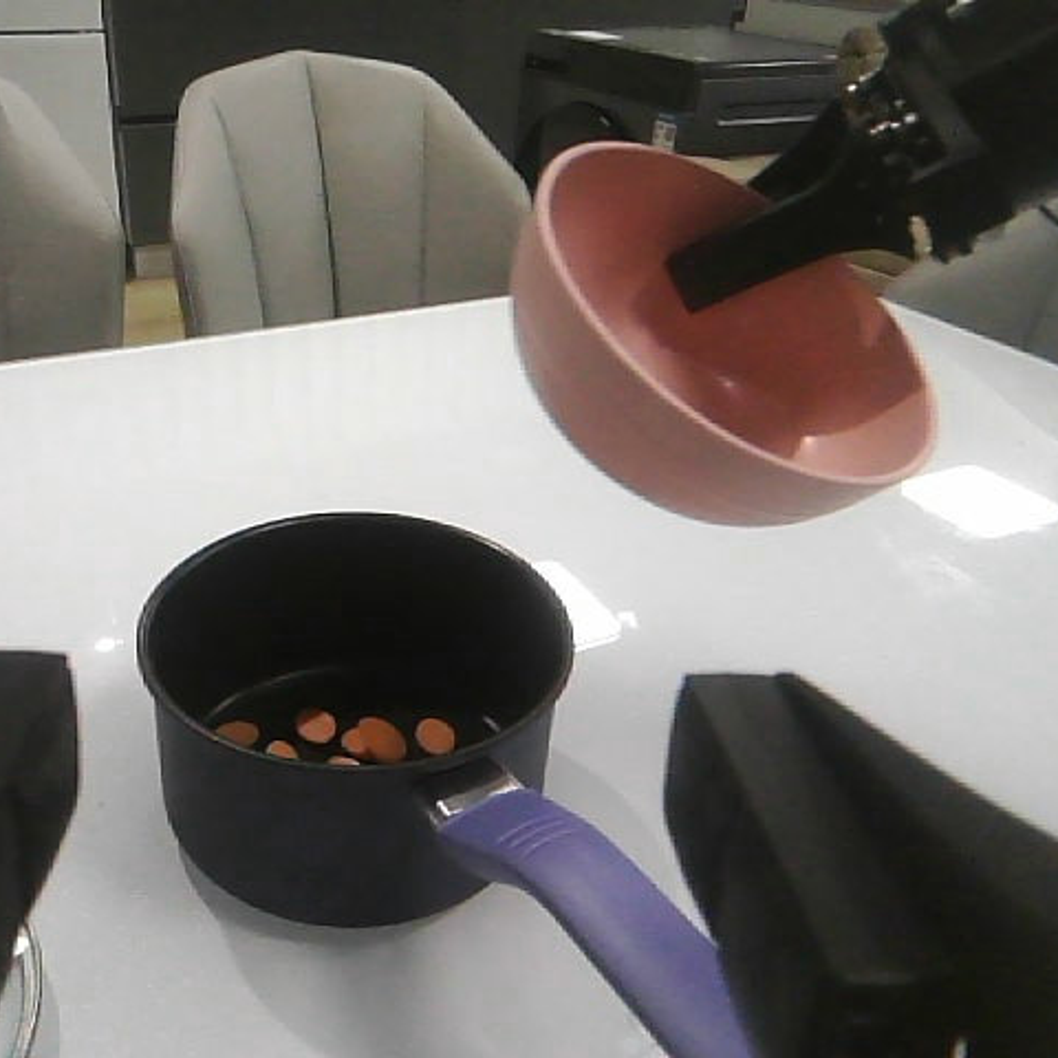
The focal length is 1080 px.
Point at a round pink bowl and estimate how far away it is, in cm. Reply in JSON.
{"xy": [770, 406], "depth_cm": 35.6}
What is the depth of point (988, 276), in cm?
99.8
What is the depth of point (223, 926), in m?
0.401
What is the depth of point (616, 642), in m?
0.557
